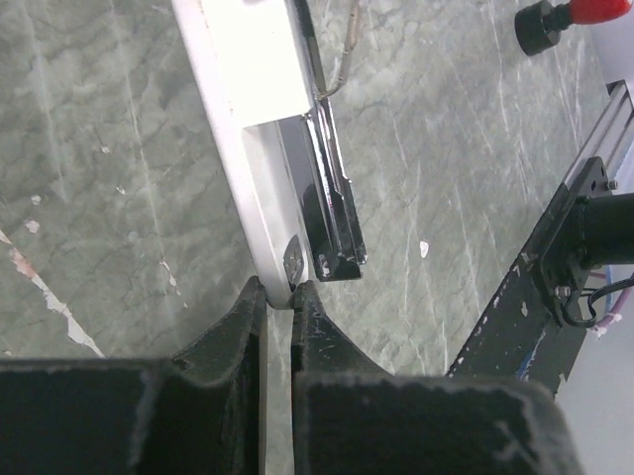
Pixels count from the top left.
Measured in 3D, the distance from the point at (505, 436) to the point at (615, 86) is 68.3cm.
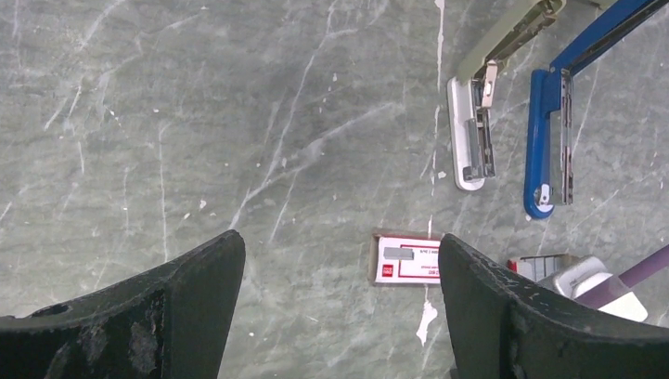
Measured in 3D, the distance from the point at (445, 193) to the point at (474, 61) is 11.7cm.
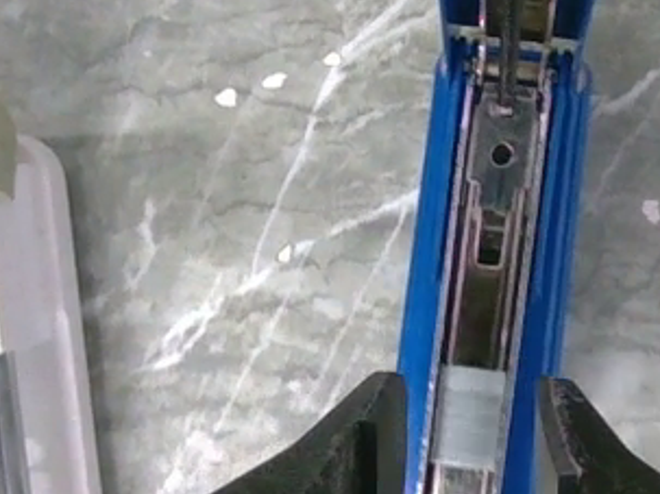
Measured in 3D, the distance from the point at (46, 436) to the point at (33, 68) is 7.9cm.
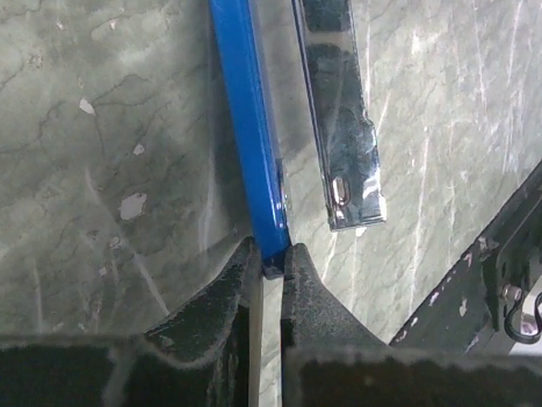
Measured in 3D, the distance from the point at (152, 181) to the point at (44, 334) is 4.7cm.
